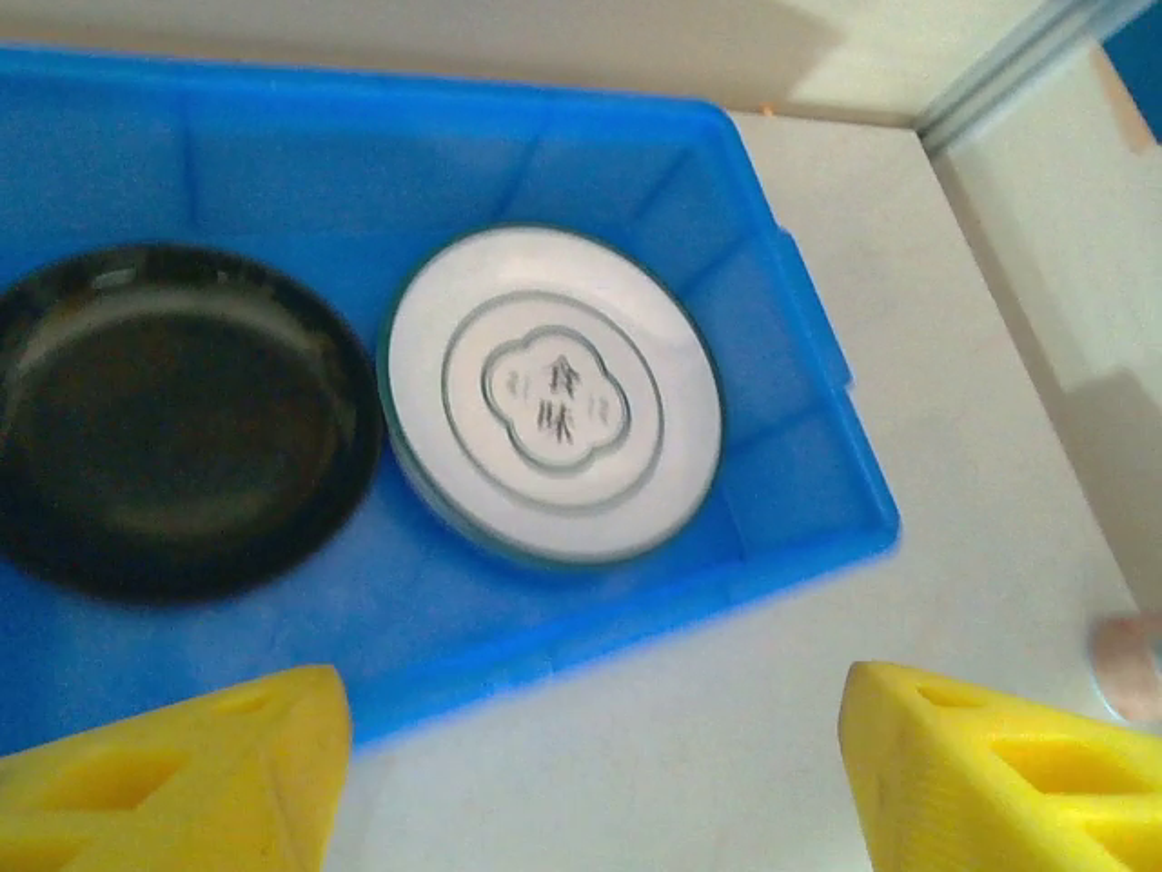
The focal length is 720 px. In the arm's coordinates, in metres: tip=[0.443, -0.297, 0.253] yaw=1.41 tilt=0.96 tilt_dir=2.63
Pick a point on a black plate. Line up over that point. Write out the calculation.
Black plate: pixel (191, 436)
Going straight down, the gripper lands at: (389, 732)
Gap right in the image ≈ -0.075 m
Gap up in the image ≈ 0.108 m
Image right, in the arm's axes = (cos(yaw), sin(yaw)) = (cos(1.41), sin(1.41)) = (0.160, 0.987)
Image up, in the arm's axes = (-sin(yaw), cos(yaw)) = (-0.987, 0.160)
Move = gap right * image right + gap up * image up = -0.075 * (0.160, 0.987) + 0.108 * (-0.987, 0.160) = (-0.119, -0.057) m
New position = tip + move = (0.443, -0.297) + (-0.119, -0.057) = (0.324, -0.354) m
Distance to move = sqrt((-0.119)^2 + (-0.057)^2) = 0.132 m
Lined up before the move (within 0.02 m)? 0.132 >= 0.02, so no
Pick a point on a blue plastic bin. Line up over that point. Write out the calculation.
Blue plastic bin: pixel (333, 177)
Going straight down, the gripper lands at: (389, 732)
Gap right in the image ≈ -0.042 m
Gap up in the image ≈ 0.226 m
Image right, in the arm's axes = (cos(yaw), sin(yaw)) = (cos(1.41), sin(1.41)) = (0.160, 0.987)
Image up, in the arm's axes = (-sin(yaw), cos(yaw)) = (-0.987, 0.160)
Move = gap right * image right + gap up * image up = -0.042 * (0.160, 0.987) + 0.226 * (-0.987, 0.160) = (-0.230, -0.005) m
New position = tip + move = (0.443, -0.297) + (-0.230, -0.005) = (0.213, -0.302) m
Distance to move = sqrt((-0.230)^2 + (-0.005)^2) = 0.230 m
Lined up before the move (within 0.02 m)? 0.230 >= 0.02, so no
